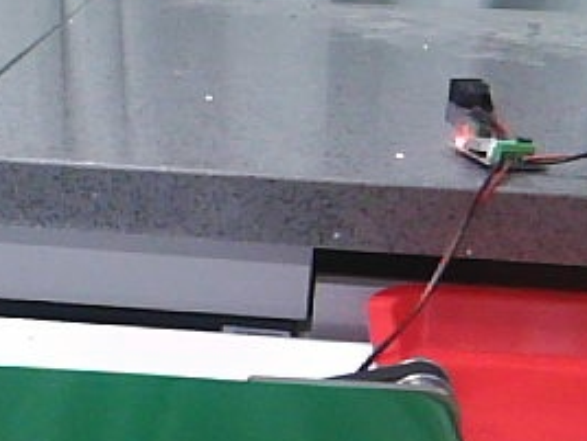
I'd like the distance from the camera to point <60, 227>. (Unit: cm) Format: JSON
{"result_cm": 58}
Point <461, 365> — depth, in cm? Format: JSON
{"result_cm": 59}
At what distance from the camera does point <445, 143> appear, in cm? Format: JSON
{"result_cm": 65}
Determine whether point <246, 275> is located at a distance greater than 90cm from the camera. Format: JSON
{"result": false}
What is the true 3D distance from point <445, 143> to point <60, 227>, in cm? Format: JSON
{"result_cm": 23}
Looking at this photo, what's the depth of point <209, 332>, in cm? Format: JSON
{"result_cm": 62}
